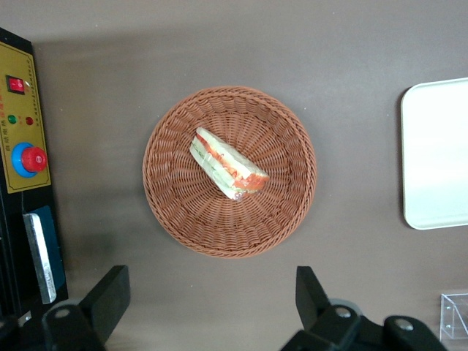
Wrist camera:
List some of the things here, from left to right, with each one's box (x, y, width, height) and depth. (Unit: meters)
- black yellow control box: [0, 29, 67, 291], 0.460 m
- brown wicker basket: [143, 86, 174, 172], 0.528 m
- wrapped sandwich: [189, 127, 80, 73], 0.413 m
- white tray: [401, 78, 67, 152], 0.501 m

